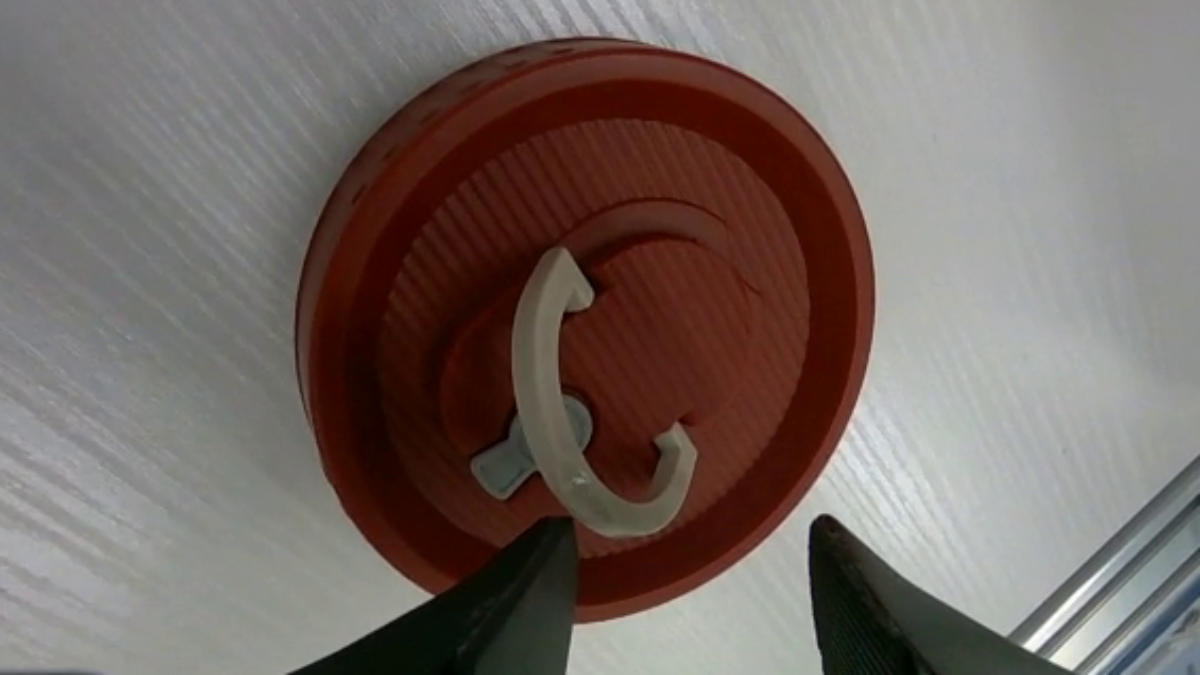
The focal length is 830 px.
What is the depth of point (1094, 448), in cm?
26.7
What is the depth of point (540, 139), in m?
0.14
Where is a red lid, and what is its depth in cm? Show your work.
Location: (704, 209)
Edge pixels: (305, 273), (860, 380)
Size in the image = sqrt((860 - 305)^2 + (380 - 273)^2) = 565 px
Actual size ≈ 11.2 cm
Depth = focal length * actual size / size in the image = 830 * 11.2 / 565 = 16.5 cm
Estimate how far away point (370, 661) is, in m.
0.08
